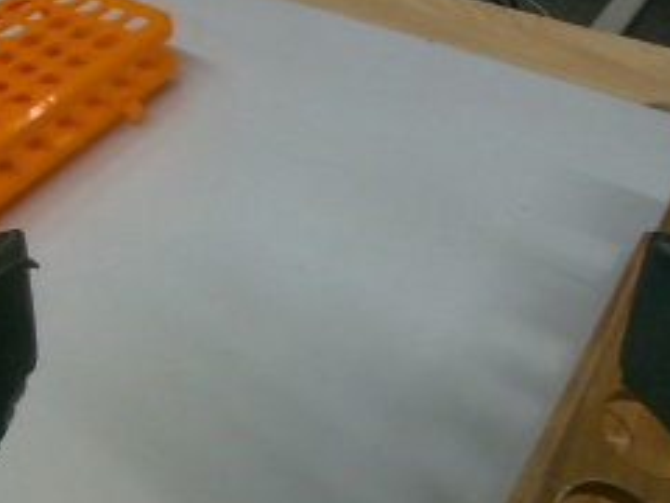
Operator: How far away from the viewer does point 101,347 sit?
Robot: 26.9 cm
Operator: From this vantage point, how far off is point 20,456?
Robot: 23.8 cm
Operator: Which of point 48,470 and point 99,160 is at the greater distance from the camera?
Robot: Point 99,160
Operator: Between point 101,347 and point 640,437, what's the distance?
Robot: 21.1 cm
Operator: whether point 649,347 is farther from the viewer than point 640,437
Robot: Nope
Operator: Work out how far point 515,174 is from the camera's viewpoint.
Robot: 33.4 cm
